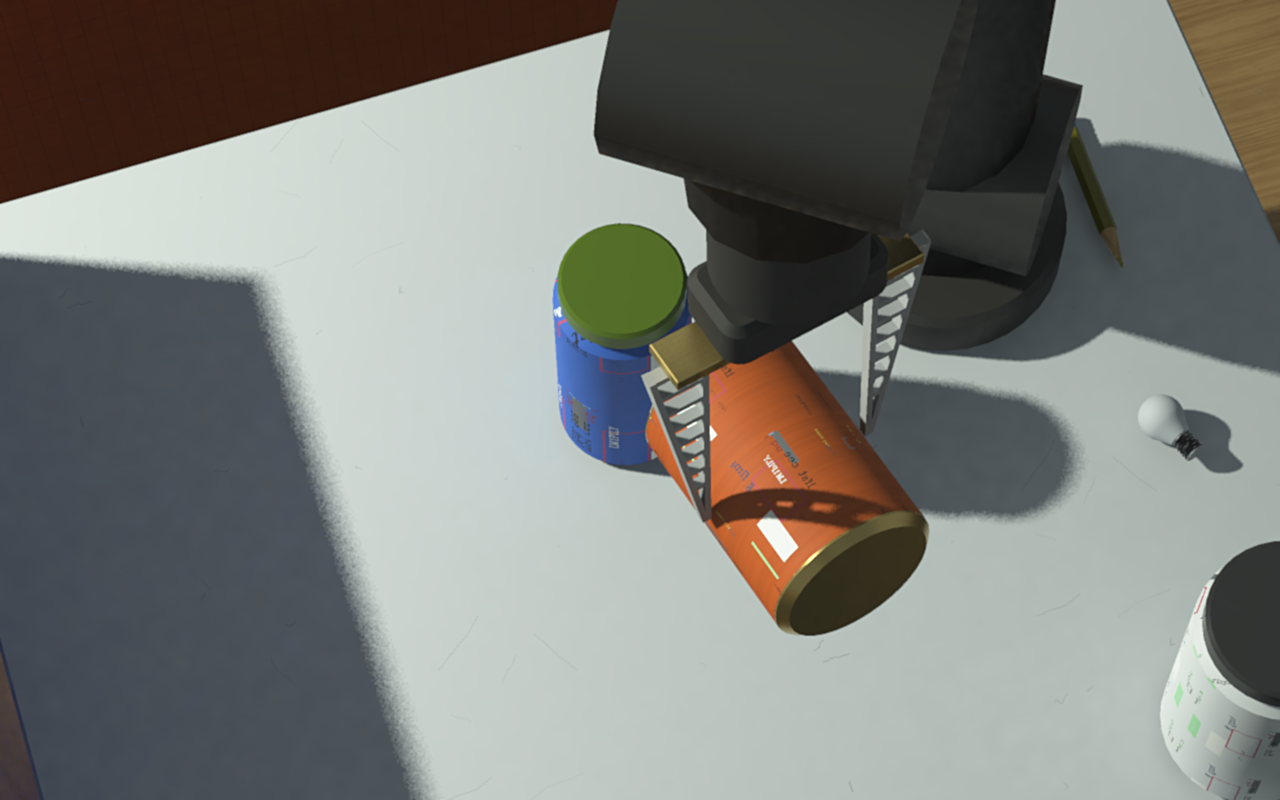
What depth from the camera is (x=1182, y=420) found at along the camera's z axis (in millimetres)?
1855

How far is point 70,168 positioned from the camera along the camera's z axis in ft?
7.445

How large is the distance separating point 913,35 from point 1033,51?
501 mm

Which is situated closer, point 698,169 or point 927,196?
point 698,169

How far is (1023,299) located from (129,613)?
0.490m

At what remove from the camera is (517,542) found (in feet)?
6.067

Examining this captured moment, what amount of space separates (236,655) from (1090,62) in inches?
22.43

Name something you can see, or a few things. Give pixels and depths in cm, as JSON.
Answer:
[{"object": "jar", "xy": [613, 334], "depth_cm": 173.0}, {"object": "pencil", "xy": [1093, 194], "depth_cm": 192.2}]

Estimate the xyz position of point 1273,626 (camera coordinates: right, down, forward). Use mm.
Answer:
(295, 106, 1671)

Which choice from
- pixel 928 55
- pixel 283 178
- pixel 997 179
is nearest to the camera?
pixel 928 55

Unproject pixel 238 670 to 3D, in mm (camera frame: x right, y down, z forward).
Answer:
(-204, 137, 1820)

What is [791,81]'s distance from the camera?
1.185 metres

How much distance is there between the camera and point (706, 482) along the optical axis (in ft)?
4.700

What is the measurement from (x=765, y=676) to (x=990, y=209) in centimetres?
26.2

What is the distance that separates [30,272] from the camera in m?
1.916

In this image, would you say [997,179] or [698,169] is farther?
[997,179]

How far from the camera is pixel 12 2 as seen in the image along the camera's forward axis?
2.084 metres

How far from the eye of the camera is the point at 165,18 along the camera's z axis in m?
2.151
